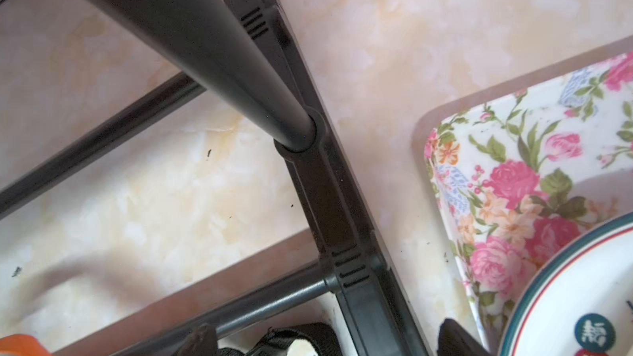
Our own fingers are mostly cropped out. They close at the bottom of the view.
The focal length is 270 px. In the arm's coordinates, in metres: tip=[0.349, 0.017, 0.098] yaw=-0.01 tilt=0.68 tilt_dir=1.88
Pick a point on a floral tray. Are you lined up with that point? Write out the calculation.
Floral tray: pixel (533, 143)
Spot straight below the gripper: (353, 304)
Offset right in the picture: about 0.109 m
Offset up in the picture: about 0.089 m
Picture right, in the arm's axes = (cos(yaw), sin(yaw)) = (cos(-0.01), sin(-0.01)) = (1.000, -0.010)
Picture up, in the arm's axes = (-sin(yaw), cos(yaw)) = (0.010, 1.000)
Move = offset right * picture right + offset up * picture up = 0.109 * (1.000, -0.010) + 0.089 * (0.010, 1.000) = (0.110, 0.088) m
Target = tip + move = (0.349, 0.017) + (0.110, 0.088) = (0.459, 0.105) m
Distance to move = sqrt(0.110^2 + 0.088^2) = 0.141 m
Lined up (within 0.02 m)? 0.141 >= 0.02, so no
